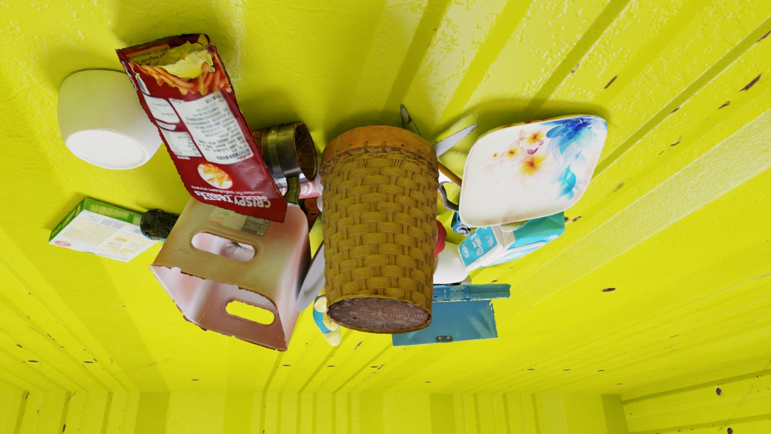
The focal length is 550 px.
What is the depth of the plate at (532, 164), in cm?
73.0
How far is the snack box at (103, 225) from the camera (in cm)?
91.1
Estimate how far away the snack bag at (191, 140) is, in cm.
57.7
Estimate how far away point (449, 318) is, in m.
1.03
